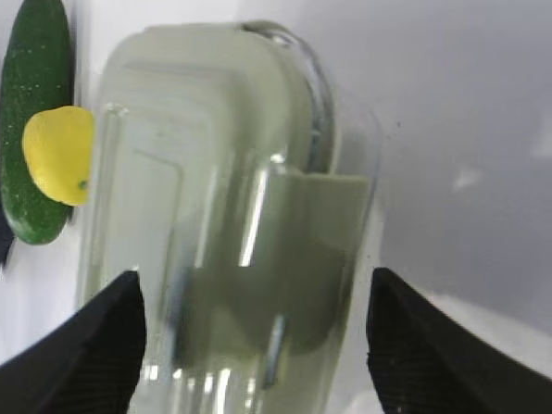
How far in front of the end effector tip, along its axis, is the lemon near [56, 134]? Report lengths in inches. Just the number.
5.9

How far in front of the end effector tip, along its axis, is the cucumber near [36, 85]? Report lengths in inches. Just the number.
8.3

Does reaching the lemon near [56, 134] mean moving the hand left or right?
left

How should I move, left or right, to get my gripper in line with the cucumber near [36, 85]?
left

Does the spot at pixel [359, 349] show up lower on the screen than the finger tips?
yes

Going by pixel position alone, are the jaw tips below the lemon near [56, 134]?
yes

